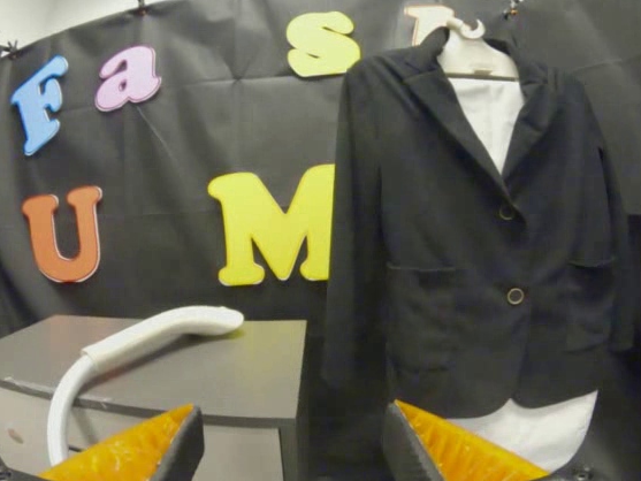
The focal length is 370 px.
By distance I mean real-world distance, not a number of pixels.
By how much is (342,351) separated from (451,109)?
0.432m

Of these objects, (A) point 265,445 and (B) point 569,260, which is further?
(B) point 569,260

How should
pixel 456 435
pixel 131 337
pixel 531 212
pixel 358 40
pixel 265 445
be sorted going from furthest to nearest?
pixel 358 40 → pixel 531 212 → pixel 131 337 → pixel 265 445 → pixel 456 435

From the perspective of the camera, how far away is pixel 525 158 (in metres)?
0.457

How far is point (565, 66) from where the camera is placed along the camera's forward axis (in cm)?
60.9

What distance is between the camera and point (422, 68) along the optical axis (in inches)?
18.82

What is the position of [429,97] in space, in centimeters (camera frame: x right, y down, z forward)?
(15.5, -23.3, 47.0)

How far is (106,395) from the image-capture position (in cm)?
31.3

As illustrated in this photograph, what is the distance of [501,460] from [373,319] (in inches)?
17.76

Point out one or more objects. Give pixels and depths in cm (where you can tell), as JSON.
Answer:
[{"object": "white hanger", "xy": [474, 52]}, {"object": "white shirt", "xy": [498, 115], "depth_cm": 47.7}, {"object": "grey cabinet", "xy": [233, 387], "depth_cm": 35.8}, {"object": "black jacket", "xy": [474, 237], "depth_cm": 46.9}]

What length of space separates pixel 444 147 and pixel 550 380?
40.7 cm

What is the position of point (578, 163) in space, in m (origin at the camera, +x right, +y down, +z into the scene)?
(0.379, -0.136, 0.435)

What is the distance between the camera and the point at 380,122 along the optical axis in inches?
19.55

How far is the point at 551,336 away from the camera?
1.424 feet

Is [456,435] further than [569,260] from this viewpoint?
No

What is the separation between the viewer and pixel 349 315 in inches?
20.57

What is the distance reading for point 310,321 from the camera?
0.912 m

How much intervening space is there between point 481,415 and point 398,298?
0.234 metres
